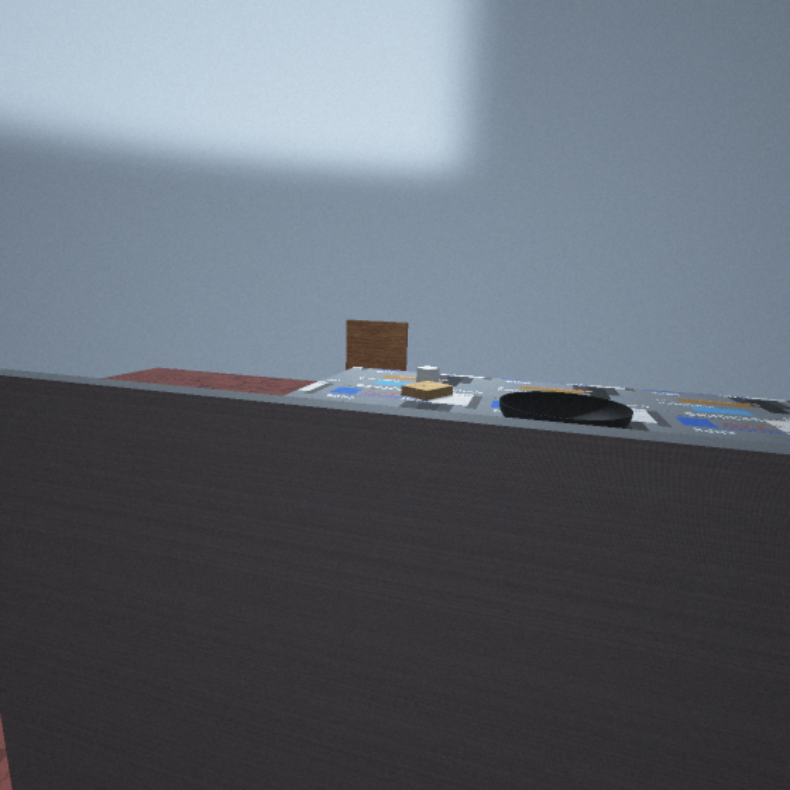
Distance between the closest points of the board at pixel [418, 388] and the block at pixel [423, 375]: 4.5 centimeters
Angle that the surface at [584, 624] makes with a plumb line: 0 deg
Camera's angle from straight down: 78 deg
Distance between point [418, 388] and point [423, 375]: 13.7 centimeters
